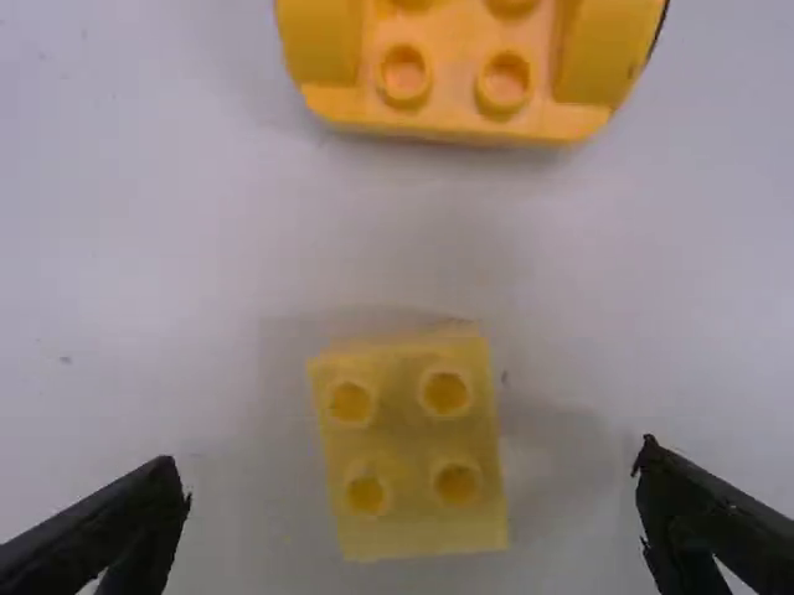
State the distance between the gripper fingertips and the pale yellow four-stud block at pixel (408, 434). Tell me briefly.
roughly 0.6 inches
